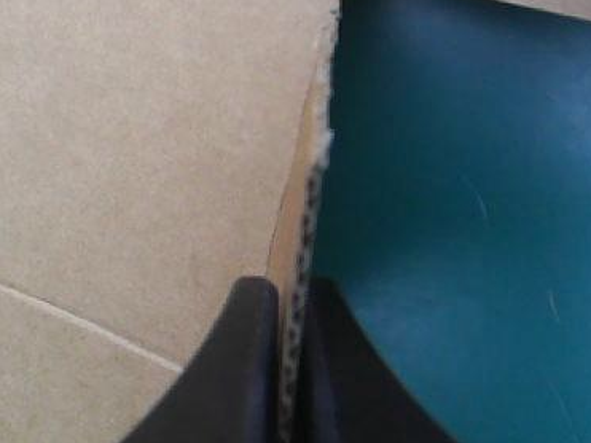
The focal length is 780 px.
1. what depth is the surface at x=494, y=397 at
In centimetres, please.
19.8 centimetres.
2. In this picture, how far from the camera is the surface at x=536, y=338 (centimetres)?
19.2 centimetres.
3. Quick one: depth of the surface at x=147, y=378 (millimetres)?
220 millimetres.
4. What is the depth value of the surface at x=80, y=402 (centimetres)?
22.6 centimetres.
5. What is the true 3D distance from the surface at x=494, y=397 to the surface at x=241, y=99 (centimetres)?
9.5 centimetres.
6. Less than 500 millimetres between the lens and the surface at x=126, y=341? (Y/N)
Y.
